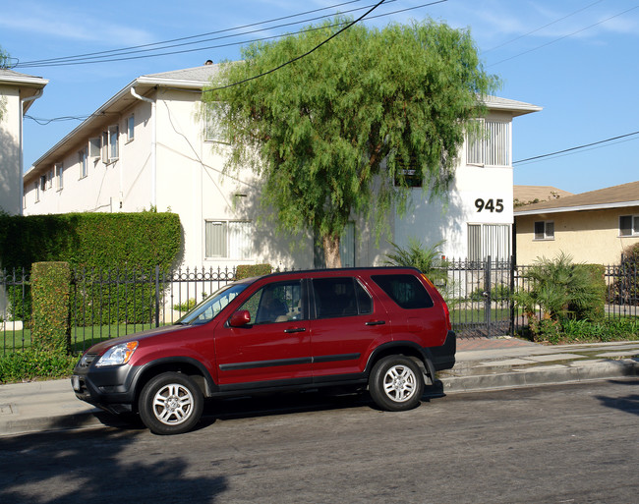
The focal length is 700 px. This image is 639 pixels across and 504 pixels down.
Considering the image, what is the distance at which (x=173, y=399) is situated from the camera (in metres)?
7.95

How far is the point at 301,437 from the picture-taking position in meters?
7.62

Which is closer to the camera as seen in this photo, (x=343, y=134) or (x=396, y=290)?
(x=396, y=290)

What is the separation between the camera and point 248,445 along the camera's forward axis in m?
7.33

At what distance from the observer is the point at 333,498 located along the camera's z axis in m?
5.46

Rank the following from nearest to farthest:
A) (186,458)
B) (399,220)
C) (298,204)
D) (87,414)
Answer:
(186,458) → (87,414) → (298,204) → (399,220)

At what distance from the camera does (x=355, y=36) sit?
688 inches

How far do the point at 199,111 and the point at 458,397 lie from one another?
13.6m

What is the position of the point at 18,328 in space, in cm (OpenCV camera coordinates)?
(-788, 200, 1825)

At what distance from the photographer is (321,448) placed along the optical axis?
7.09 m

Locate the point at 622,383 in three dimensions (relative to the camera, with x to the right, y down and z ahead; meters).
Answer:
(4.75, 2.07, 10.95)

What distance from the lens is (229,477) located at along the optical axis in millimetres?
6098

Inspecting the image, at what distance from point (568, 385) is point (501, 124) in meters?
15.3

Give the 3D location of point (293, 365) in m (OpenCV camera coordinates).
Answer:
(-0.31, 1.37, 8.38)

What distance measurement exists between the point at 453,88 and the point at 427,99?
0.77 metres

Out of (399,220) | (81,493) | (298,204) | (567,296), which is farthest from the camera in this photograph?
(399,220)

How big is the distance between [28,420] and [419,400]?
492cm

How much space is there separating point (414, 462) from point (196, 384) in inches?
111

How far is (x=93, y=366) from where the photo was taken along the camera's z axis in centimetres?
798

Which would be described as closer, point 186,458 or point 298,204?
point 186,458

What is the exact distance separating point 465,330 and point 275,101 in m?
7.06

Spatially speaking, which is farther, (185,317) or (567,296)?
(567,296)

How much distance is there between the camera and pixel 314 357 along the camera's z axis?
8.45 m
